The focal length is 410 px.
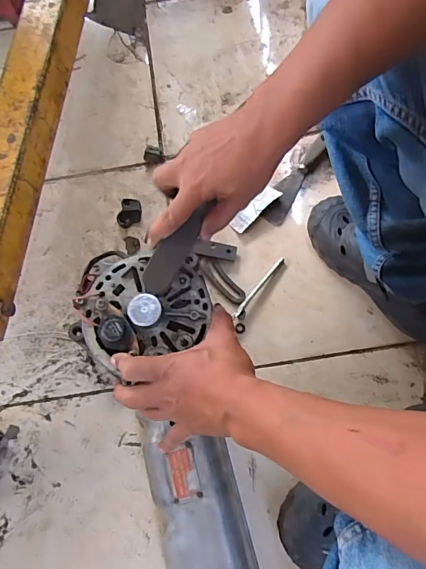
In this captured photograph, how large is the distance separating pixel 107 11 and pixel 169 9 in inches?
5.48

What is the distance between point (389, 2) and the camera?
272 millimetres

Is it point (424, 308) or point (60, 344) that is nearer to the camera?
point (424, 308)

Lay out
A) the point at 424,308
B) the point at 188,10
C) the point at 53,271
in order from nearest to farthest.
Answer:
the point at 424,308, the point at 53,271, the point at 188,10

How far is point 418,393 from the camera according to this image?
0.606 meters

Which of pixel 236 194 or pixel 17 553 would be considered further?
pixel 17 553

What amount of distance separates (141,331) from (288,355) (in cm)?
29.9

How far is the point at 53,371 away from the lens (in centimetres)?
66.0

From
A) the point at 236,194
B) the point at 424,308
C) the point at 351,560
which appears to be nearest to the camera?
the point at 351,560

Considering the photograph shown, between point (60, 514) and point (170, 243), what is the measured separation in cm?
45.2

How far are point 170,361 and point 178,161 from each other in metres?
0.185

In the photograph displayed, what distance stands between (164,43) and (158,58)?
4.8cm

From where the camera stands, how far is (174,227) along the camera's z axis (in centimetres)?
39.0

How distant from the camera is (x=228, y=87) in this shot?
81.2 cm

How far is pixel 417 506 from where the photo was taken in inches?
7.78

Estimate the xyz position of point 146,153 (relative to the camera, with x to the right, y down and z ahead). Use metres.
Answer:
(-0.124, -0.245, 0.764)

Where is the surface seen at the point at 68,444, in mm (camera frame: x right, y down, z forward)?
(-219, 243, 622)

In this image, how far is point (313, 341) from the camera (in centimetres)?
64.8

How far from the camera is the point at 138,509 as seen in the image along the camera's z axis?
590mm

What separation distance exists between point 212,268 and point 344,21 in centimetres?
44.5

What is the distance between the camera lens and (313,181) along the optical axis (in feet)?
2.408

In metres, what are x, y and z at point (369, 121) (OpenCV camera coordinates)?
(0.153, -0.159, 0.400)

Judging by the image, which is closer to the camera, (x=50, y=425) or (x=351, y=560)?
(x=351, y=560)
